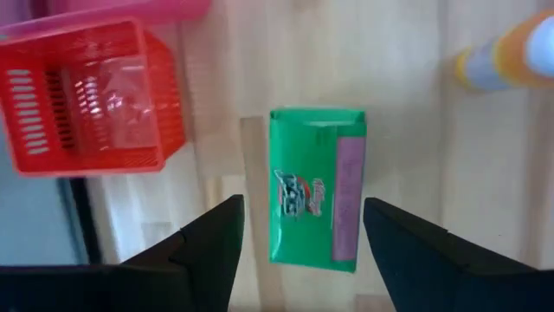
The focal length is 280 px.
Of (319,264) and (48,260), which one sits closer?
(319,264)

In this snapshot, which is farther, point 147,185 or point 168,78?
point 147,185

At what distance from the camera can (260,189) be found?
261 millimetres

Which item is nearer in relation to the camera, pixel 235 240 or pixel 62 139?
pixel 235 240

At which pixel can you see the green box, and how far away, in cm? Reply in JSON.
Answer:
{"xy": [315, 185], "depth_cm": 11.8}

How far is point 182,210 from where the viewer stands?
28.5 cm

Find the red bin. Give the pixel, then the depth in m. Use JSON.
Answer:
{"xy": [91, 95], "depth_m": 0.276}

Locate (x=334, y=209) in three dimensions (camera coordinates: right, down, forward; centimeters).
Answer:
(2.3, 2.1, 11.9)

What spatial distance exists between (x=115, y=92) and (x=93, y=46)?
0.159 feet

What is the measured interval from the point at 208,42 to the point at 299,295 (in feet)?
0.827

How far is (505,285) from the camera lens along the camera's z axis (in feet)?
0.157

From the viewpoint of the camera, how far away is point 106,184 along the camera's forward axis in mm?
302

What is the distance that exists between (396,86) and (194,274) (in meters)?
0.207

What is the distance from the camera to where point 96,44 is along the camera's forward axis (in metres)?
0.230

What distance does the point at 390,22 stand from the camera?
0.209 metres

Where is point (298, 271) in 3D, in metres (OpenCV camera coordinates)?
(0.018, 0.108, 0.269)

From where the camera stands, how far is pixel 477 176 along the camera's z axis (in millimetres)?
217

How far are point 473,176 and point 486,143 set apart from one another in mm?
27

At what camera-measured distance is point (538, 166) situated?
0.206m
